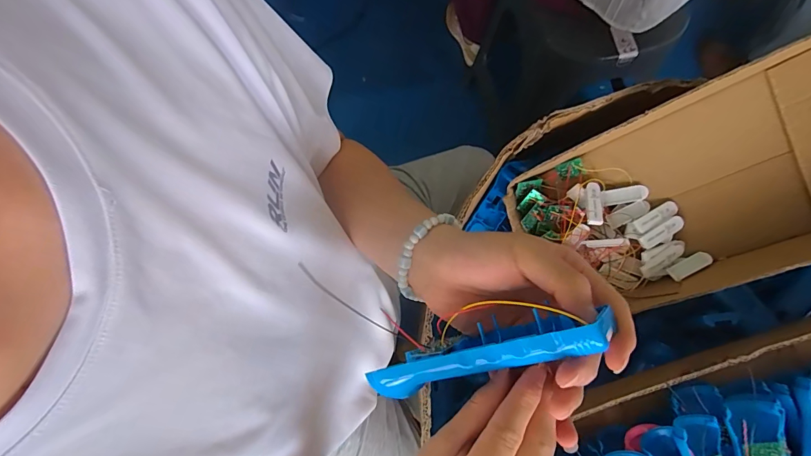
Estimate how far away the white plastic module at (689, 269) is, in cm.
51.5
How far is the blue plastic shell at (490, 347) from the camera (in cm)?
23.6
